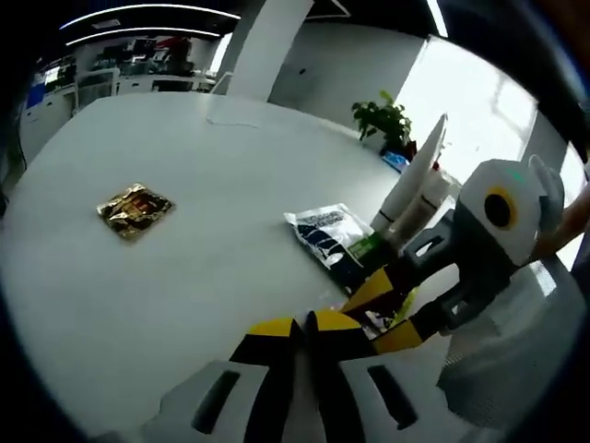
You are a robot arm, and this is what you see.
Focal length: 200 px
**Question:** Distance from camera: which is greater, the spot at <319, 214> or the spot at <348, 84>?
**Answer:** the spot at <348, 84>

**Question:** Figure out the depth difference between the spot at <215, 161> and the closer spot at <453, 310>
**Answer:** 157 millimetres

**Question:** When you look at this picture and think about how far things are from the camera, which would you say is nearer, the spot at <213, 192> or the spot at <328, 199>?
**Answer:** the spot at <213, 192>

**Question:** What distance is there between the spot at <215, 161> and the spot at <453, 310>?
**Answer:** 316 millimetres

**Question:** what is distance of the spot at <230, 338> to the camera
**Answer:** 98 millimetres

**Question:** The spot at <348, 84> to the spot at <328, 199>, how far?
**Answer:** 2830 millimetres

